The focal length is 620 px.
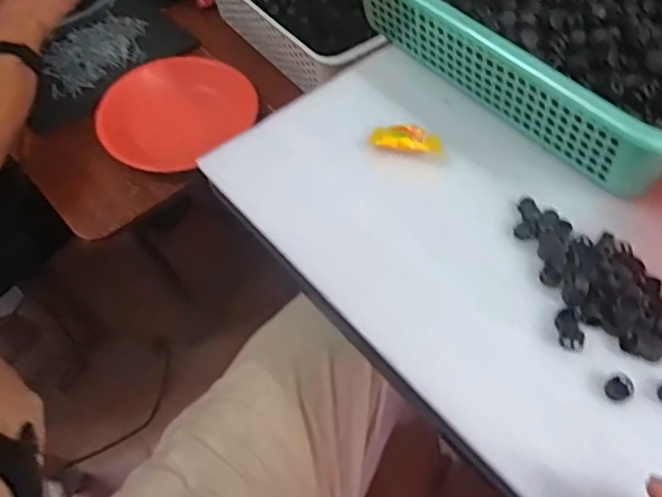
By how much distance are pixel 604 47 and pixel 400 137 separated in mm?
175

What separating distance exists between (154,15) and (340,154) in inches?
23.40

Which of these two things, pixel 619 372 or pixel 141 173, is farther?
pixel 141 173

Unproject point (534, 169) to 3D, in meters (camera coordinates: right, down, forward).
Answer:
(0.171, -0.066, 0.497)

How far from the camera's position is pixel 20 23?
2.612ft

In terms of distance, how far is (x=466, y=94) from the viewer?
546 millimetres

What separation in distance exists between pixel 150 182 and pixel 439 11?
448 mm

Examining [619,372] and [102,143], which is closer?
[619,372]

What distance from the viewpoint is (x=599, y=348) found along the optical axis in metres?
0.419

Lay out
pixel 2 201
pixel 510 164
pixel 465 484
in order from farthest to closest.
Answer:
pixel 465 484
pixel 2 201
pixel 510 164

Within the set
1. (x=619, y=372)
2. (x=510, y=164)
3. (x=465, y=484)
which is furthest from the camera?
(x=465, y=484)

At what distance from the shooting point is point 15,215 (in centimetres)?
91.7

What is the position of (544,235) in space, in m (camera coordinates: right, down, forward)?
(0.162, -0.010, 0.454)

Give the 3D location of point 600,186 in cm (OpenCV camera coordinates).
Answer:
(21.8, -5.0, 47.6)

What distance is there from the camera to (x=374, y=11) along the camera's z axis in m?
0.564

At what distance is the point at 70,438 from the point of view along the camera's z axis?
3.785 ft

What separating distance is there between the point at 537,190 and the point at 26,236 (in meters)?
0.751

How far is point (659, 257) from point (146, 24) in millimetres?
804

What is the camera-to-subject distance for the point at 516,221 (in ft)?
1.556

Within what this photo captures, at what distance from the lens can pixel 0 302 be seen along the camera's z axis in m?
0.976

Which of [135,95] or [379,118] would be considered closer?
[379,118]

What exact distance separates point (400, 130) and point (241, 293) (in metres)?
0.755

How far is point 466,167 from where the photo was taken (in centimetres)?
50.1
